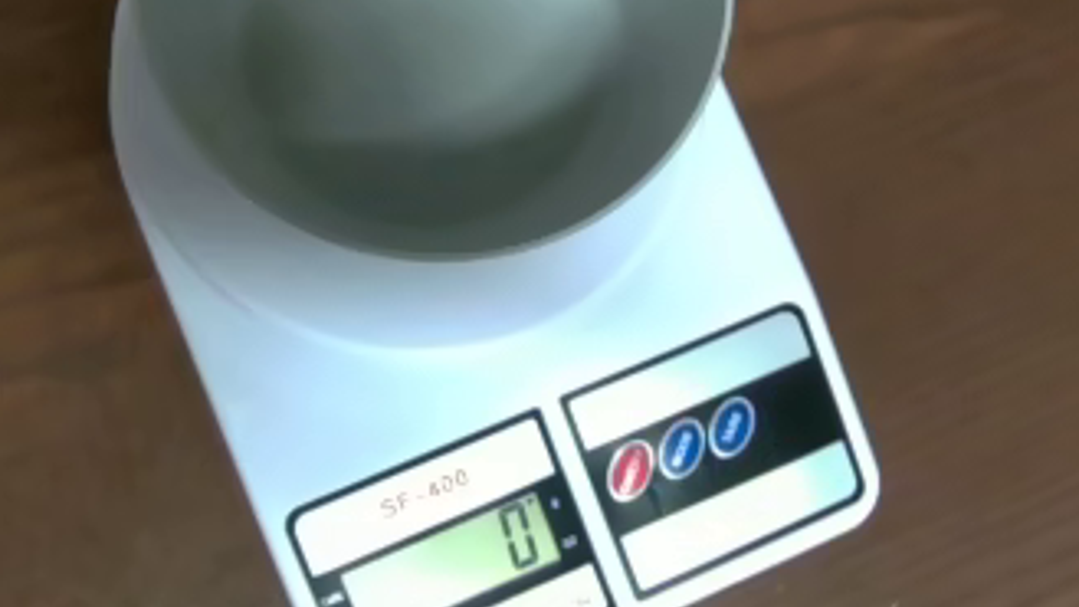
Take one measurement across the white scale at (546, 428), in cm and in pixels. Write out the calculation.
Physical size ≈ 15.0 cm
Edges: (209, 389), (760, 169)
Apparent size = √((760 - 209)² + (389 - 169)²) = 593 px
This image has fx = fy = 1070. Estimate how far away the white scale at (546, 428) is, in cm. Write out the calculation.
Depth = focal length × physical size / apparent size = 1070 × 15.0 / 593 = 27.1 cm
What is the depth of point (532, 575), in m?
0.264
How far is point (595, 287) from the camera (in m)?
0.261
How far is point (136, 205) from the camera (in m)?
0.253
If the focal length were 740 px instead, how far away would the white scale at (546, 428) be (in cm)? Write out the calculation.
Depth = focal length × physical size / apparent size = 740 × 15.0 / 593 = 18.7 cm
